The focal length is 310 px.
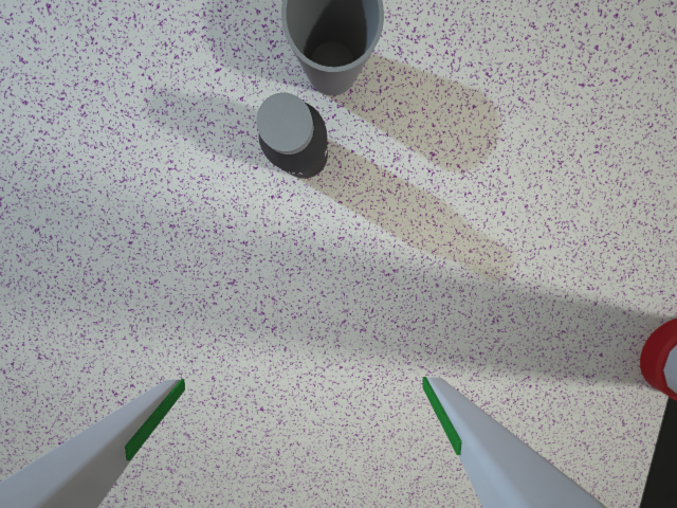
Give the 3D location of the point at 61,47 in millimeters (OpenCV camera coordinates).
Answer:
(-240, -180, 271)

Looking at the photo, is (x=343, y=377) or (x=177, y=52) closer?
(x=177, y=52)

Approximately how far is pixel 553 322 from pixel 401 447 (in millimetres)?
215

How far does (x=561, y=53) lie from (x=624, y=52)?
59 mm

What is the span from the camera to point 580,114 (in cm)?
29.2

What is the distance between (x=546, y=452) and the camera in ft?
1.176

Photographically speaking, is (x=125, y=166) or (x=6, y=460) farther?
(x=6, y=460)

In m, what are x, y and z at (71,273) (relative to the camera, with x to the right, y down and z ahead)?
(-0.263, 0.019, 0.307)

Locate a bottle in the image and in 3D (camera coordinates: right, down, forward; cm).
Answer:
[292,134], at (-2.5, -6.5, 17.0)

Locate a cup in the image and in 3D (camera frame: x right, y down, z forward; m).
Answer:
(332, 38), at (-0.005, -0.185, 0.268)

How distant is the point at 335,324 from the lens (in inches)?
12.74

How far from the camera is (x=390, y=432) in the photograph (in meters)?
0.348

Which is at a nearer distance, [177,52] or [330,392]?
[177,52]

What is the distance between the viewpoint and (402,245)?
12.22 inches

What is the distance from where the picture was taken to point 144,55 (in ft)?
0.898

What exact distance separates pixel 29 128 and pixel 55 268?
0.425ft

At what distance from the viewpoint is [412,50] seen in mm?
279

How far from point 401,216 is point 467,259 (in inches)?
3.18

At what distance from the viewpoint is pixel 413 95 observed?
0.937 ft
